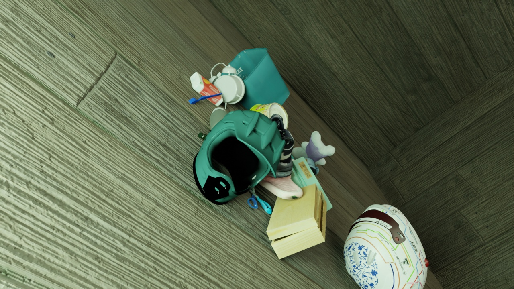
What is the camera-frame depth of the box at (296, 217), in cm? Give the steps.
Edge pixels: (267, 233), (326, 209)
Real span across the line of sight ≈ 16.9 cm
Span in the image = √((326 − 267)² + (233 − 209)²) = 64 px
Focal length ≈ 370 px
Distance from the camera = focal length × real span ÷ span in the image = 370 × 16.9 ÷ 64 = 97.7 cm
